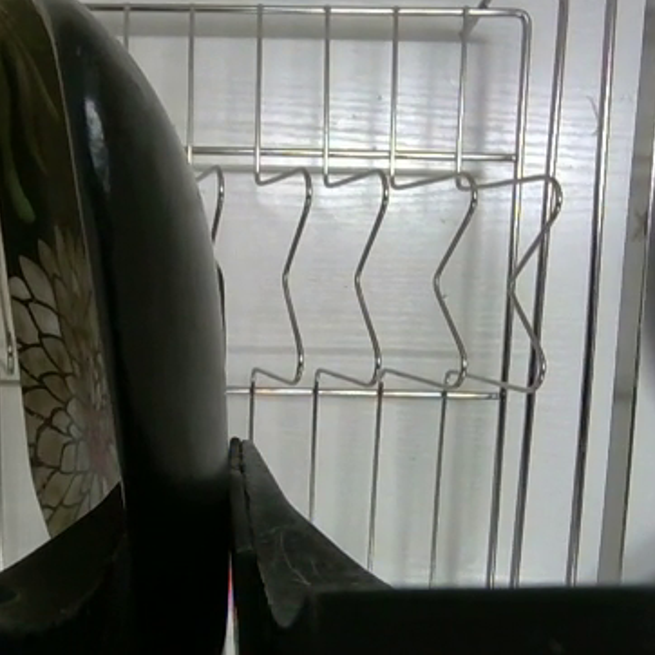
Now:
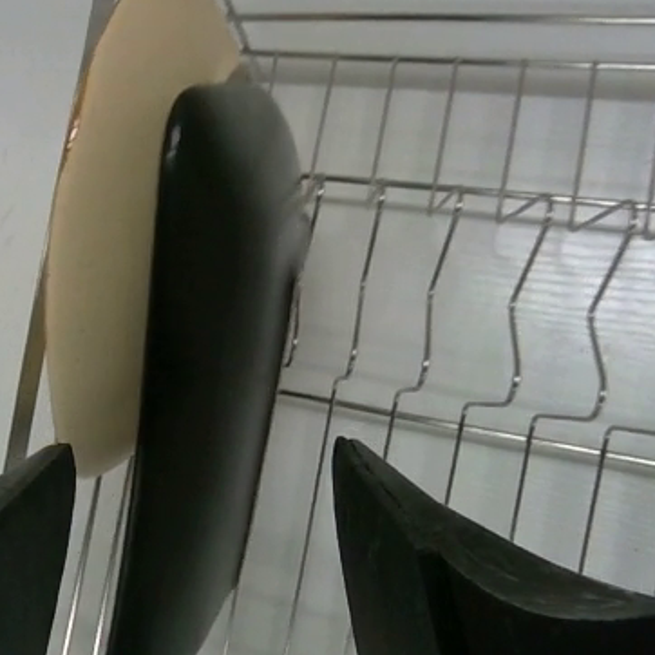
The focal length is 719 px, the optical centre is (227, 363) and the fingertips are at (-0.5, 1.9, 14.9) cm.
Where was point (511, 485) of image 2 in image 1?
[305, 427]
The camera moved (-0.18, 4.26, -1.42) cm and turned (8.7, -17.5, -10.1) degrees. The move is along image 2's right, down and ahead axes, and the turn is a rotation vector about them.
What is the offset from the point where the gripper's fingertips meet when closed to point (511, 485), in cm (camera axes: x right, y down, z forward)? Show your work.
In image 1: (305, 427)
Lens distortion: small
Corrected for the turn = (305, 427) rotated by (-8.7, 17.5, 10.1) degrees = (523, 585)
Parallax in y = 585 - 485 = 100 px
Pixels from centre = 585 - 363 = 222 px
Depth = (focal length * move down - pixels from centre * move ahead) / parallax = (719 * 4.26 - 222 * (-1.42)) / 100 = (3062.94 - (-315.24)) / 100 = 3378.18 / 100 = 33.8 cm
Right of the camera = (x - centre x) * depth / focal length = (511 - 227) * 33.8 / 719 = 13.4 cm
Down from the camera = (y - centre y) * depth / focal length = (485 - 363) * 33.8 / 719 = 5.7 cm
Offset = (right, down, depth) - fingertips = (13.4, 5.7, 33.8) - (-0.5, 1.9, 14.9) = (13.9, 3.8, 18.9) cm
Between the fingers? no
